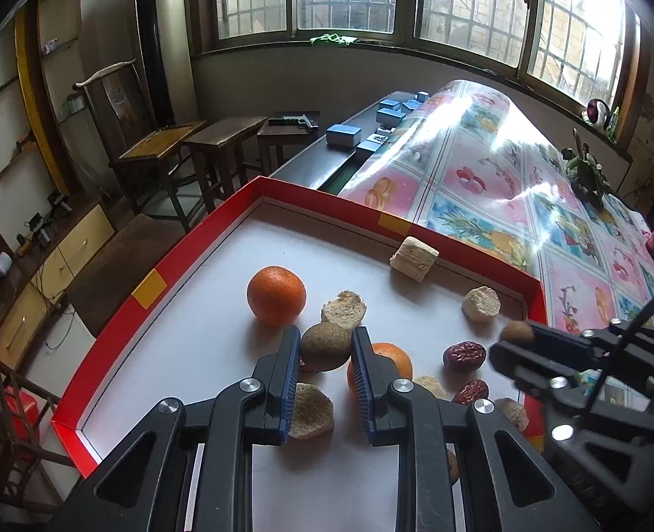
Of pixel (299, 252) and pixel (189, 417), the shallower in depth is pixel (189, 417).
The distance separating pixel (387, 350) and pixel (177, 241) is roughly 65.9 cm.
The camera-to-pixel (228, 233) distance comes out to 21.2 cm.
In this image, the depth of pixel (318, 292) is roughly 18.1 cm.
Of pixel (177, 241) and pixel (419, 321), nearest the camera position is pixel (419, 321).
